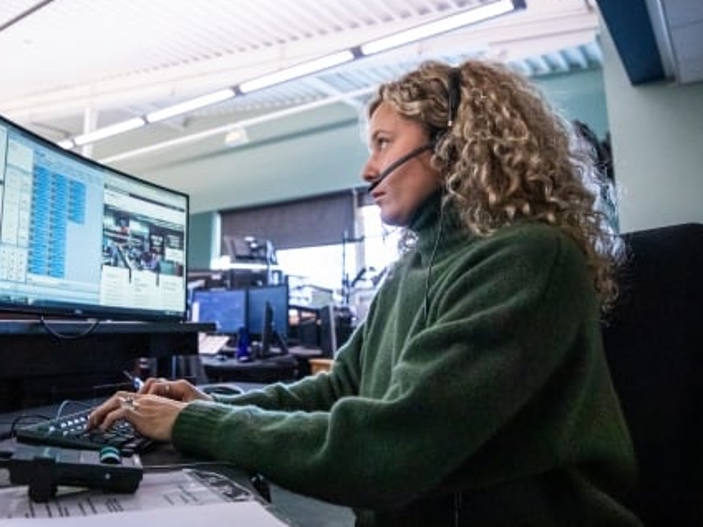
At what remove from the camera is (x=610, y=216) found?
107cm

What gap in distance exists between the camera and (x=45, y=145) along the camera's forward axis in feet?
3.58

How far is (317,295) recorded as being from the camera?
478cm

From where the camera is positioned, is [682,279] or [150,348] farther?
[150,348]

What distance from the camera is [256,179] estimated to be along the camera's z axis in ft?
24.2

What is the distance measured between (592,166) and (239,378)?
230 cm

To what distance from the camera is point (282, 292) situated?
3.39 meters

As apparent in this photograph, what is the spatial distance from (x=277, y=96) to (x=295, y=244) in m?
1.79

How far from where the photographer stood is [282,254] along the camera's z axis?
724 cm

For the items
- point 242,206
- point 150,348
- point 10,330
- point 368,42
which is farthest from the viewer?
point 242,206

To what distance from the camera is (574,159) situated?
1.08 m

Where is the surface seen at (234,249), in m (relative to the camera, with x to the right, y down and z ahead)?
(-0.97, -0.12, 4.65)

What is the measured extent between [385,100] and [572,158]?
0.35m

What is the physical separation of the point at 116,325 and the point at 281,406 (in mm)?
471

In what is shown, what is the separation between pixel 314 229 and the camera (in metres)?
7.00

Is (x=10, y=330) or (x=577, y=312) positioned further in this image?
(x=10, y=330)

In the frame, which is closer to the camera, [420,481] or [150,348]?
[420,481]

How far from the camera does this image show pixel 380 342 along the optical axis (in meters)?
1.10

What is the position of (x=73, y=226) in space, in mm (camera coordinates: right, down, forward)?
(-590, -79, 1156)

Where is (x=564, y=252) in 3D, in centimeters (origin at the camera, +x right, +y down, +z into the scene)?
(27, -2, 79)

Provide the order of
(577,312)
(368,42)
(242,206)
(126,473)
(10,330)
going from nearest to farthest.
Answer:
1. (126,473)
2. (577,312)
3. (10,330)
4. (368,42)
5. (242,206)

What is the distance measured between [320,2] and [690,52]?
237 centimetres

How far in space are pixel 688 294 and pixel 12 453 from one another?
0.88 metres
